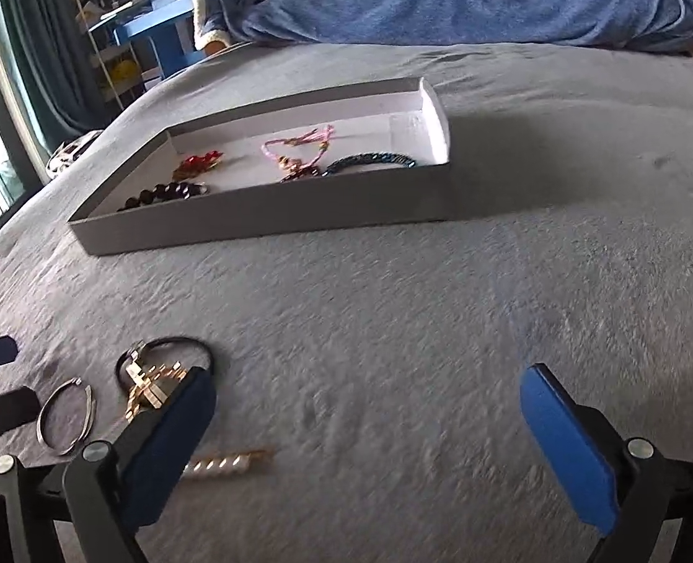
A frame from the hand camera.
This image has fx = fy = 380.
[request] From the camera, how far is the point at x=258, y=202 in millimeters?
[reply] About 217 mm
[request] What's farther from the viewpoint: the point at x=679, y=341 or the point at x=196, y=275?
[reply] The point at x=196, y=275
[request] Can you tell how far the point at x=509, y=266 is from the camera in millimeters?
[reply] About 180 mm
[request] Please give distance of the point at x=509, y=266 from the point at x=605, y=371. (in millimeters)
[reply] About 74 mm
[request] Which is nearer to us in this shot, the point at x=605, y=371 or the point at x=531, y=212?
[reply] The point at x=605, y=371
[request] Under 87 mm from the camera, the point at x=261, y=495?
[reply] No
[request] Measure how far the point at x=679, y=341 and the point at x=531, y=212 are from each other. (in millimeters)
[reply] About 117 mm
